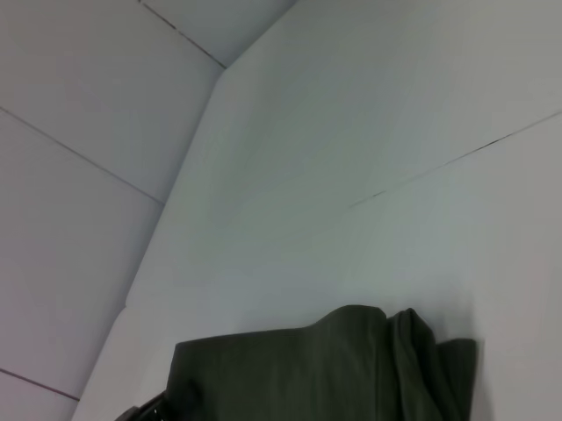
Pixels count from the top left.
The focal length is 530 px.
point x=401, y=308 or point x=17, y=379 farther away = Point x=17, y=379.
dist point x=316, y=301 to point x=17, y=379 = 59.7cm.
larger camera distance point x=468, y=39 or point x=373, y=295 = Point x=468, y=39.
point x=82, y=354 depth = 89.5cm.
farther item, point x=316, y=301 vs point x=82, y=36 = Point x=82, y=36.
